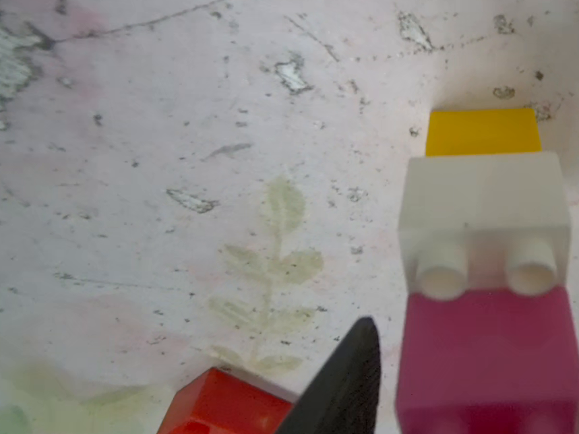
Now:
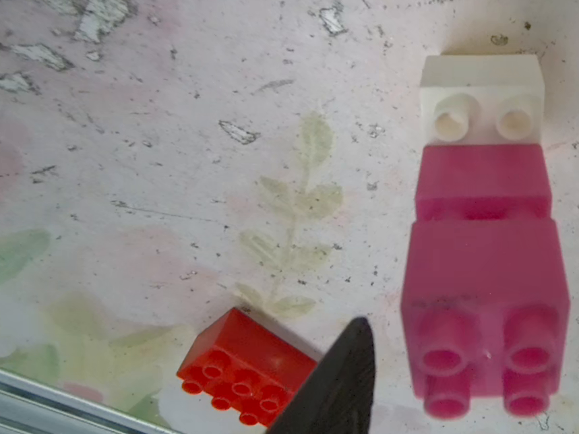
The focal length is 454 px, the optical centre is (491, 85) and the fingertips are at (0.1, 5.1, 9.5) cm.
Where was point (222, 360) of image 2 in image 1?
[201, 431]
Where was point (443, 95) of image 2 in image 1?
[433, 237]
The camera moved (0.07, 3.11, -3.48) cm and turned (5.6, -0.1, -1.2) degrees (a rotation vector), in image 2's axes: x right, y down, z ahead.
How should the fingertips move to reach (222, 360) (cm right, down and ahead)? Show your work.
Same point in image 1: (201, 431)
Lens distortion: small
Corrected for the turn = (201, 431) rotated by (-5.6, 0.1, 1.2) degrees = (169, 500)
Shift in y = 500 - 360 = 140 px
Pixels from centre = 500 - 85 = 415 px
Depth = (focal length * move down - pixels from centre * move ahead) / shift = (454 * 3.11 - 415 * (-3.48)) / 140 = (1411.94 - (-1444.2)) / 140 = 2856.14 / 140 = 20.4 cm
Right of the camera ≈ -12.1 cm
Down from the camera ≈ 11.6 cm
Offset = (right, down, depth) - fingertips = (-12.1, 11.6, 20.4) - (0.1, 5.1, 9.5) = (-12.2, 6.5, 10.9) cm
Would the fingertips close on that exact spot? no
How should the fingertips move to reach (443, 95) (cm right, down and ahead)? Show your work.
Same point in image 1: (433, 237)
Lens distortion: small
Corrected for the turn = (433, 237) rotated by (-5.6, 0.1, 1.2) degrees = (428, 287)
Shift in y = 287 - 95 = 192 px
Pixels from centre = 287 - 85 = 202 px
Depth = (focal length * move down - pixels from centre * move ahead) / shift = (454 * 3.11 - 202 * (-3.48)) / 192 = (1411.94 - (-702.96)) / 192 = 2114.9 / 192 = 11.0 cm
Right of the camera = (x - centre x) * depth / focal length = (443 - 491) * 11.0 / 454 = -1.2 cm
Down from the camera = (y - centre y) * depth / focal length = (95 - 85) * 11.0 / 454 = 0.2 cm
Offset = (right, down, depth) - fingertips = (-1.2, 0.2, 11.0) - (0.1, 5.1, 9.5) = (-1.3, -4.9, 1.5) cm
Would the fingertips close on that exact spot? no
